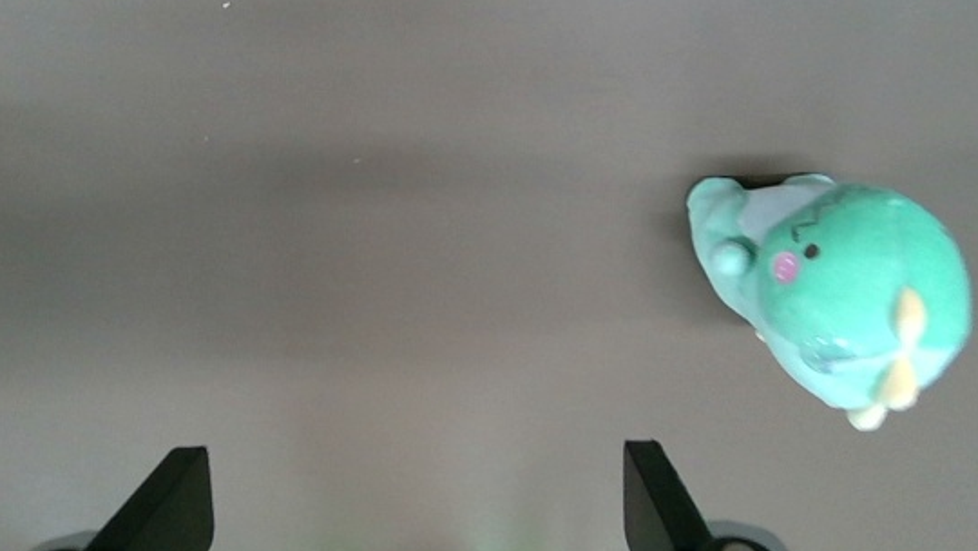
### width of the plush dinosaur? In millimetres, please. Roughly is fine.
148

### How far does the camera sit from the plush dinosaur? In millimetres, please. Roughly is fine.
353

